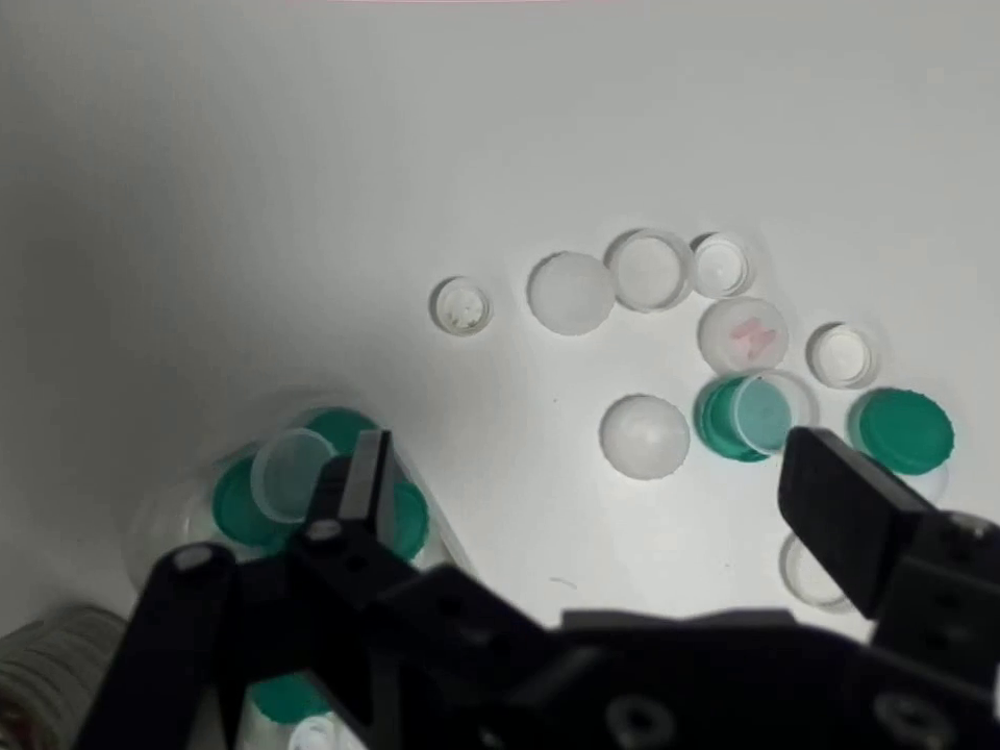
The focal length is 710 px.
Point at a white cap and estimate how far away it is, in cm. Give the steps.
Pixel: (644, 435)
Endpoints: (602, 416), (685, 458)
Size in the image = √((685 − 602)² + (458 − 416)²) = 93 px
Actual size ≈ 4.3 cm
Depth = focal length × actual size / size in the image = 710 × 4.3 / 93 = 32.8 cm
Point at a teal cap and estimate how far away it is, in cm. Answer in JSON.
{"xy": [905, 429], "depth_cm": 33.9}
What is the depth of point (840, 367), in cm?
35.3
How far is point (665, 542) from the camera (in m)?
0.341
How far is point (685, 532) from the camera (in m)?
0.342
